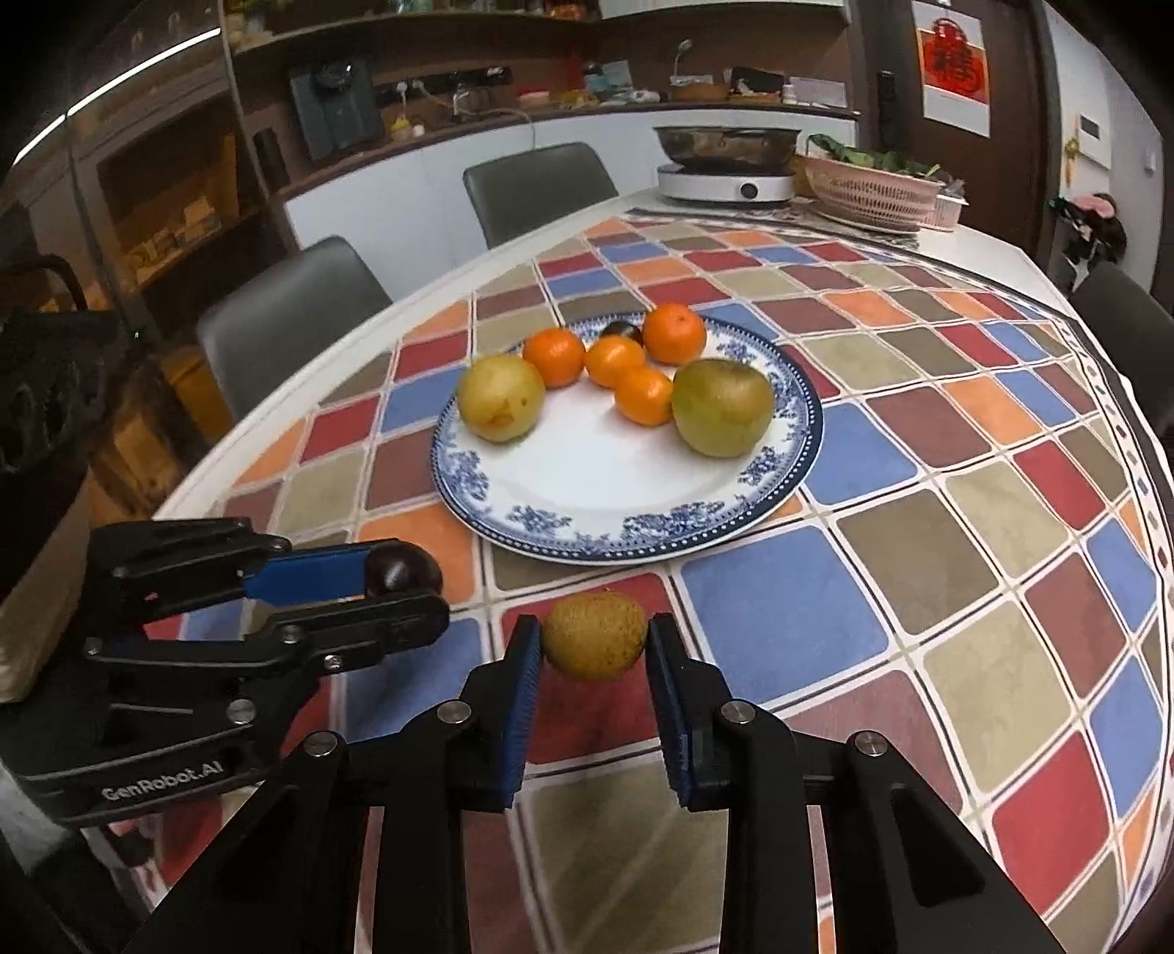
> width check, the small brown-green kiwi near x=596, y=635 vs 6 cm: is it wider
no
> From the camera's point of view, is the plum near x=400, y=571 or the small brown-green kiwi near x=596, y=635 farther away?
the plum
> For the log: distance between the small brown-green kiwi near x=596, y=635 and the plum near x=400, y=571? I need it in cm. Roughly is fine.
approx. 6 cm
